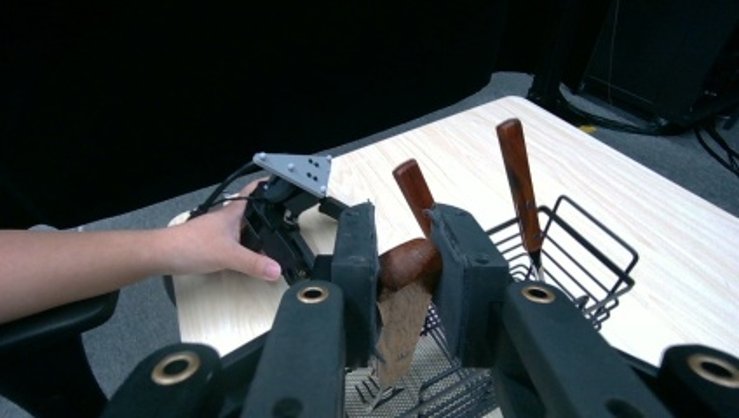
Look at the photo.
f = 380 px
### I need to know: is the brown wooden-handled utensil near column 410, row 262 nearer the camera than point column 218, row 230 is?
Yes

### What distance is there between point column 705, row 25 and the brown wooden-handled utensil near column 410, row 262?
173.3cm

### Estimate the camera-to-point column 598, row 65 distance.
155.1cm

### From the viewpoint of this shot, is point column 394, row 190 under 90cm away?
Yes

